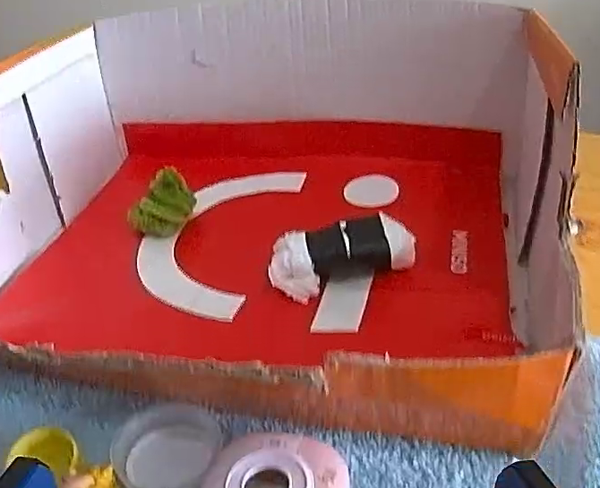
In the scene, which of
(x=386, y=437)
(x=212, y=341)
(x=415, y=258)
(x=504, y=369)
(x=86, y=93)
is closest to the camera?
(x=504, y=369)

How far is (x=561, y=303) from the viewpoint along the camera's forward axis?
174 mm

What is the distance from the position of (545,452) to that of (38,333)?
0.751ft

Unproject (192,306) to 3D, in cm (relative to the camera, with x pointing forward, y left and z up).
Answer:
(25.3, 5.0, -2.9)

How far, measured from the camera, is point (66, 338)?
9.50 inches

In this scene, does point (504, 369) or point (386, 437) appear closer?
point (504, 369)

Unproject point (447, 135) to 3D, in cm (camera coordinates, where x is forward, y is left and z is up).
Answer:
(32.9, -9.0, 6.8)

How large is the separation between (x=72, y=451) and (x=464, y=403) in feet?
0.463

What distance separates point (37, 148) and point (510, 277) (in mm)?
273

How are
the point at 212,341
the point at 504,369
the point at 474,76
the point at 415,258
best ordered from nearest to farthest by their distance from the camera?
the point at 504,369 < the point at 212,341 < the point at 415,258 < the point at 474,76

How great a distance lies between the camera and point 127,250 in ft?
0.979

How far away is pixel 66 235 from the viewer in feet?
1.047

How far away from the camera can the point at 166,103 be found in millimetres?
368

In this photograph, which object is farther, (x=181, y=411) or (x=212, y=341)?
(x=212, y=341)

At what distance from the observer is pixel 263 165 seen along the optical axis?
1.189 feet

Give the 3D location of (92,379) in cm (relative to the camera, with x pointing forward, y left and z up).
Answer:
(20.6, 8.3, -5.3)

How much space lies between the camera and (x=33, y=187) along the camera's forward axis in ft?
1.005

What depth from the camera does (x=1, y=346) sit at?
0.195 meters

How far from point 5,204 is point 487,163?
0.286 meters

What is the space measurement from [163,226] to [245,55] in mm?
125

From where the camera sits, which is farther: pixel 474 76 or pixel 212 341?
pixel 474 76

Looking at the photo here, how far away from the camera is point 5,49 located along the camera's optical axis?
1.525m

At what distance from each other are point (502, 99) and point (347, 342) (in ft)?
0.595
